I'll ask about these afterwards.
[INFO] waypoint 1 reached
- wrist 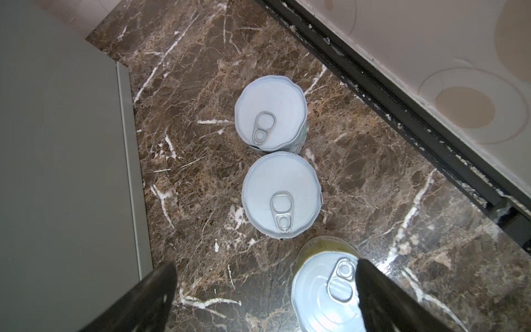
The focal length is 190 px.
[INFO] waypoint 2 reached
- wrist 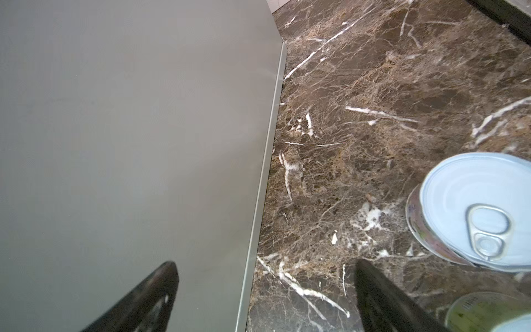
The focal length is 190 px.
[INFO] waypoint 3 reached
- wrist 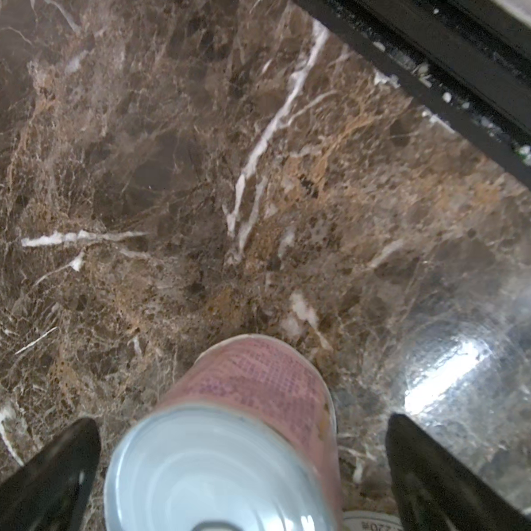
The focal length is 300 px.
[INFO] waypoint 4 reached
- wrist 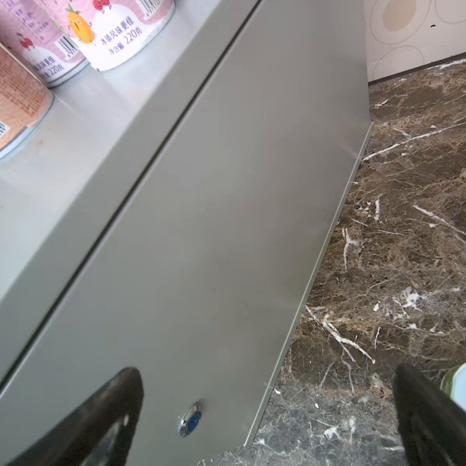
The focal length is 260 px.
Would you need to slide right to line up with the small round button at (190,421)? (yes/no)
No
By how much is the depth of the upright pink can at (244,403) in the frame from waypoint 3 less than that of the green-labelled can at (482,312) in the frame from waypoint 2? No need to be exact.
4 cm
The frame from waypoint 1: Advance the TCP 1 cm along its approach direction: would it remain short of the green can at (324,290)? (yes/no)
Yes
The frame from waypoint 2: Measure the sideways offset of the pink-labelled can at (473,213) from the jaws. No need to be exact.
Right: 15 cm
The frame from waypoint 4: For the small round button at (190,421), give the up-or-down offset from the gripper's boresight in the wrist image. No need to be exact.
Down: 15 cm
